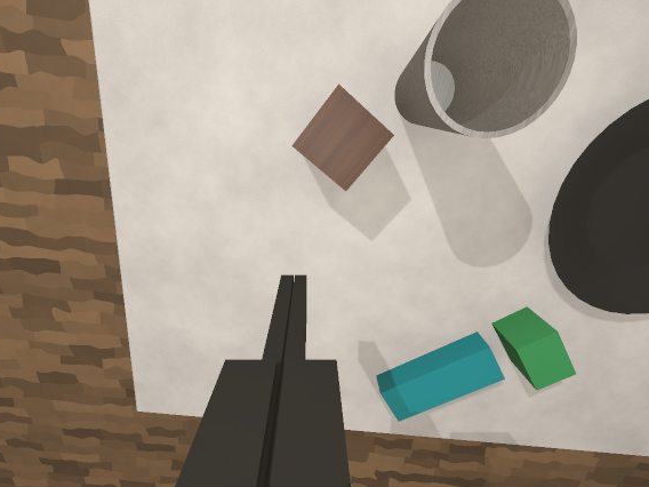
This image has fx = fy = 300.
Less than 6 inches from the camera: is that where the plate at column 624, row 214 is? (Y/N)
N
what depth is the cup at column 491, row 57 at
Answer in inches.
7.2 inches
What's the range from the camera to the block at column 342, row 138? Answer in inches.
7.8 inches
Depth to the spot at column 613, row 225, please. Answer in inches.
10.6 inches
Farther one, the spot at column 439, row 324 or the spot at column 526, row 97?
The spot at column 439, row 324
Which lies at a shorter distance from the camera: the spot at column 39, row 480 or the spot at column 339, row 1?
The spot at column 339, row 1
